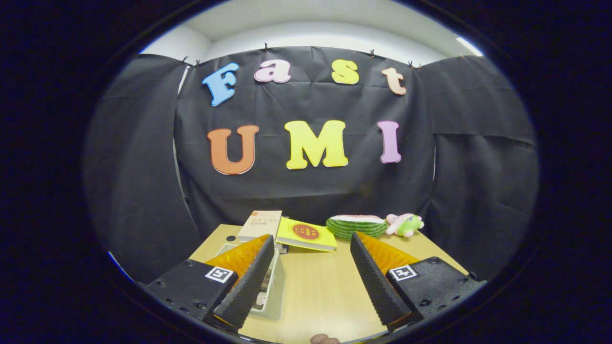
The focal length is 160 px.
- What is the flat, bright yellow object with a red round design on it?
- It looks like a book with a yellow cover.
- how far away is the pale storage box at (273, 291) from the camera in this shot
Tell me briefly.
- Maybe 27.8 centimetres.
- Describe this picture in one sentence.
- A fisheye view shows a two-jawed gripper over a pale table holding a few objects, with large colourful letters on a black curtain behind it.
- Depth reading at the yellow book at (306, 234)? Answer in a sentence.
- It's 63.8 centimetres away.
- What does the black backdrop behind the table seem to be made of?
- It seems to be made of fabric.
